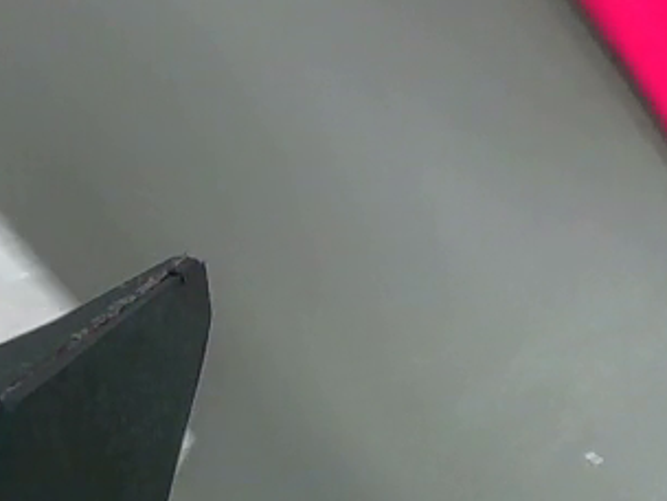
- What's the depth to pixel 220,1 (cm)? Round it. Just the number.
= 36
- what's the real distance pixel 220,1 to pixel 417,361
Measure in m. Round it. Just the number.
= 0.17
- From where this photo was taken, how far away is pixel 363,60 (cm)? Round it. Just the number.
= 36
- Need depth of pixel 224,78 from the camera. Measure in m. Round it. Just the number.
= 0.36
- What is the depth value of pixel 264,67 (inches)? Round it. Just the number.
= 14
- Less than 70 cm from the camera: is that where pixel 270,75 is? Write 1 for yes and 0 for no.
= 1
